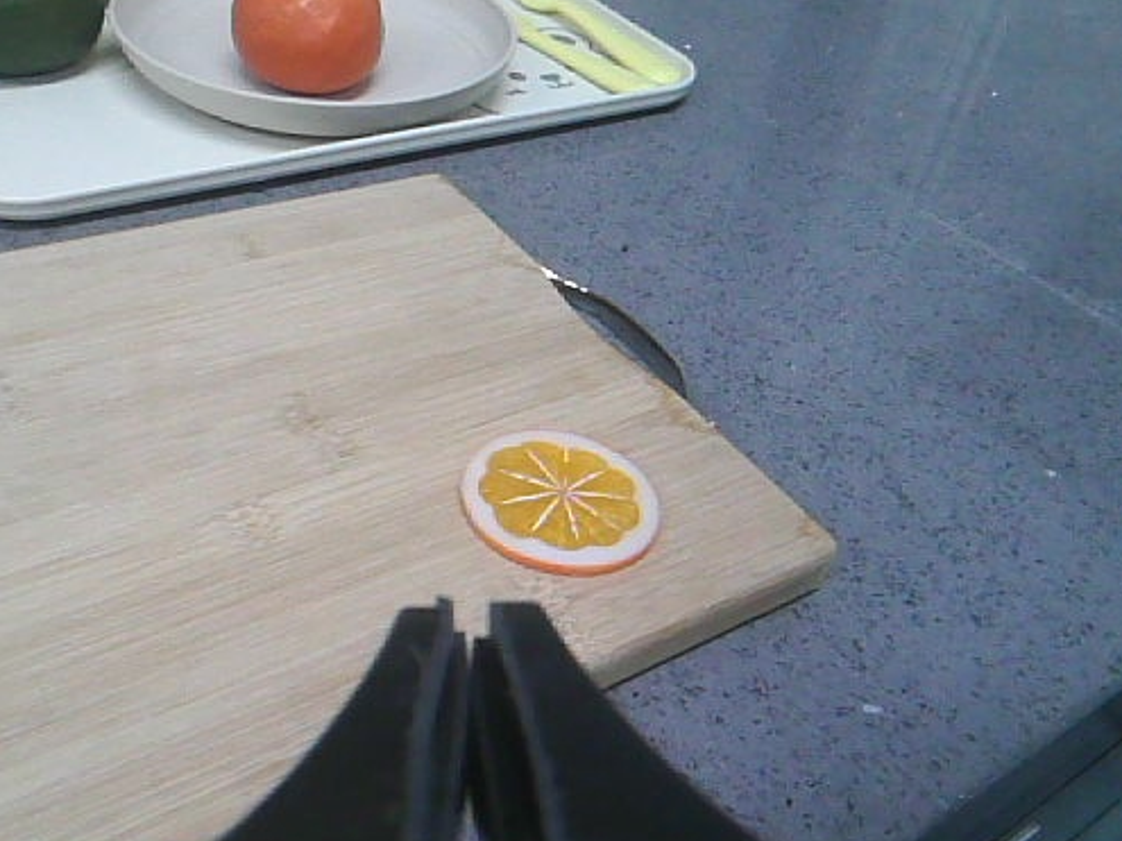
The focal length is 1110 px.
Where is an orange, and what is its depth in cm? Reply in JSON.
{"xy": [554, 502], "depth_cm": 32.3}
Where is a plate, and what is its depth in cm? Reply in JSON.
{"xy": [449, 44], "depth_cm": 61.2}
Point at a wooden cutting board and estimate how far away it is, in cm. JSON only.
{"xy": [96, 504], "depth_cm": 31.0}
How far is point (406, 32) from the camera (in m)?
0.621
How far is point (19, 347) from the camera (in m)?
0.358
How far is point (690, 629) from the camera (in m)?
0.303
